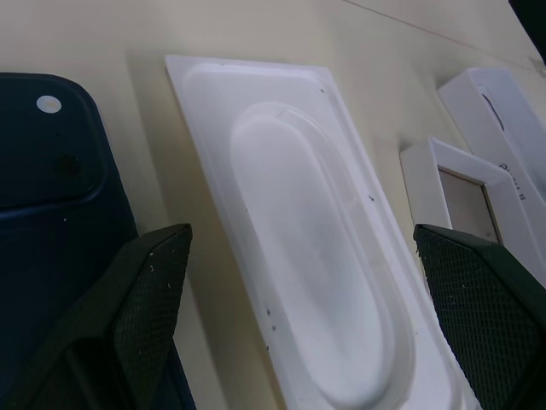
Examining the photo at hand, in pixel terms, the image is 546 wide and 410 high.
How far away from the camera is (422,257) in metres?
0.097

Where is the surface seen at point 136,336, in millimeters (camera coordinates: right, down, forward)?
(-26, 24, 62)

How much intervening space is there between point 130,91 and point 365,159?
0.378 ft

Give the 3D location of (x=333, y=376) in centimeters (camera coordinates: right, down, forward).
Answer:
(2.2, 6.3, 12.4)

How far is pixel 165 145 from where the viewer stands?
0.123m

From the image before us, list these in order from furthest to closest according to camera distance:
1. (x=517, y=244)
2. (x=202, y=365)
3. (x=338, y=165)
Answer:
(x=517, y=244) > (x=338, y=165) > (x=202, y=365)

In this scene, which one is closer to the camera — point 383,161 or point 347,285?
point 347,285

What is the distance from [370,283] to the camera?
0.152 m

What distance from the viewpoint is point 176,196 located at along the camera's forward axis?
4.66 inches

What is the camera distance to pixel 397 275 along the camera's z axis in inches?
6.33

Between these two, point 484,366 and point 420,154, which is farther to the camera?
point 420,154

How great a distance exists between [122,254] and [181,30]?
116 millimetres

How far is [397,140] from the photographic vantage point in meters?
0.207

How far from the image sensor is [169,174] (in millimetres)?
120

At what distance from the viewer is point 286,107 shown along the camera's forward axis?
0.533ft

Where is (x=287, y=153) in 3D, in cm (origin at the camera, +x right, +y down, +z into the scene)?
(0.6, -2.5, 15.4)

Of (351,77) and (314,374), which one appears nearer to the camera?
(314,374)

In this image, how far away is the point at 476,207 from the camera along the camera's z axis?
0.240 meters

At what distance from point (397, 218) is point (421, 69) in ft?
0.510

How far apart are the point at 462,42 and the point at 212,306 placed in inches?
14.76

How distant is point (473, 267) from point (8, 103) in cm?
13.0

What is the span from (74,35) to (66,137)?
4.8 cm

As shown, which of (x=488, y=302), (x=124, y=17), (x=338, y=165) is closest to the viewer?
(x=488, y=302)
